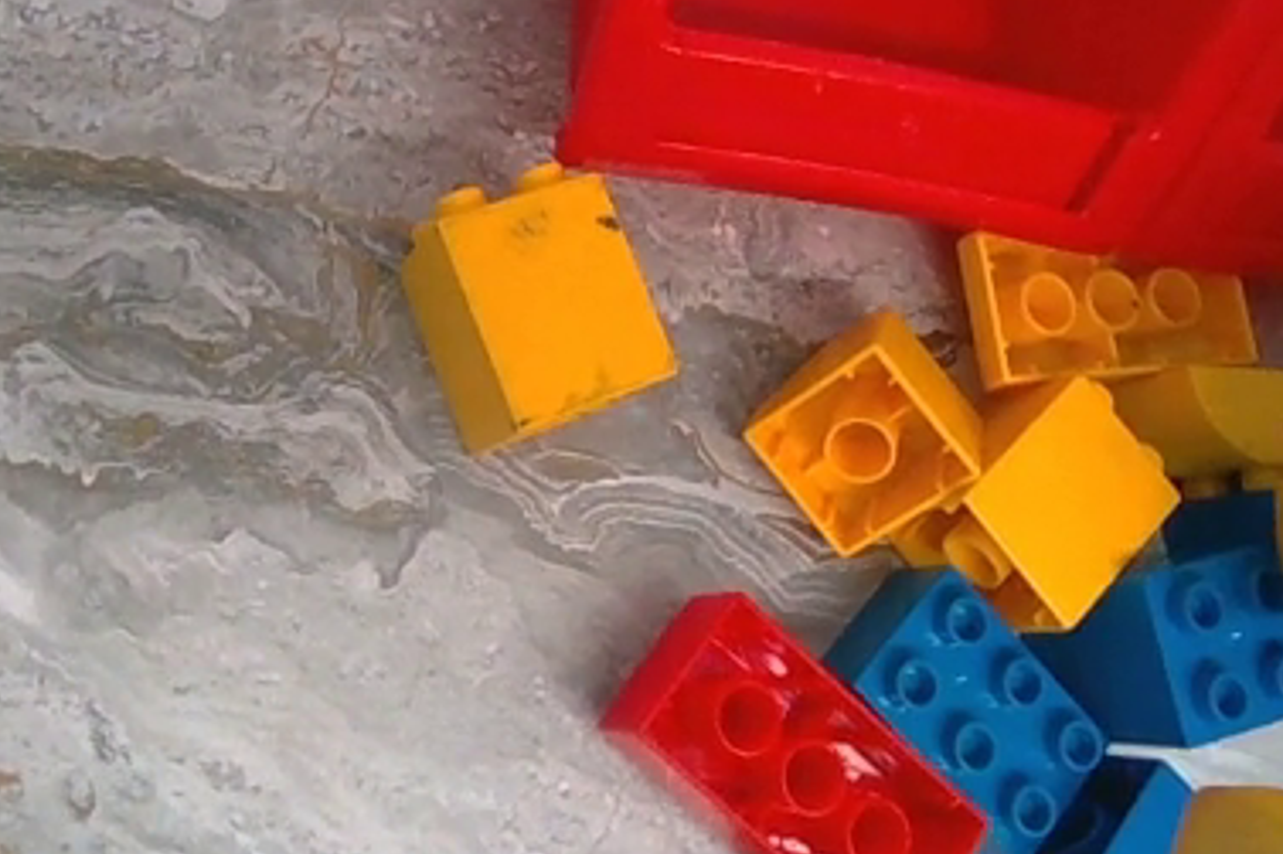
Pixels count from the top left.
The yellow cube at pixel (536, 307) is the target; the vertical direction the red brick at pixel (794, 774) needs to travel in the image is up.
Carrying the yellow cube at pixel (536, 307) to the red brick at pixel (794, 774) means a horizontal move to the right in the frame.
